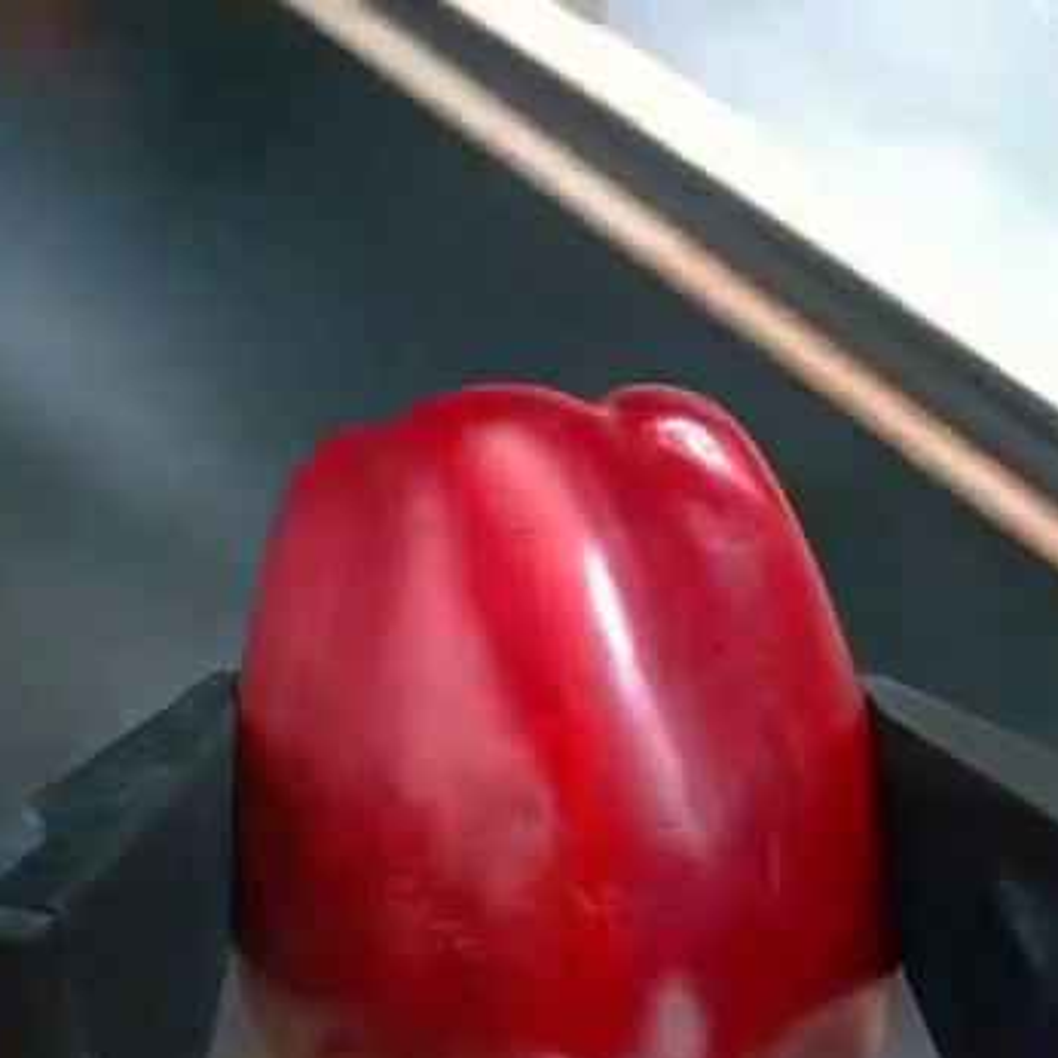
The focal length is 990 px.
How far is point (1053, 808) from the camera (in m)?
0.072
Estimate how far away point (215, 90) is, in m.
0.408
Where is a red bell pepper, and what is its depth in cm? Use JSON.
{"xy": [561, 903], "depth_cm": 7.6}
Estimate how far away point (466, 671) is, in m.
0.080
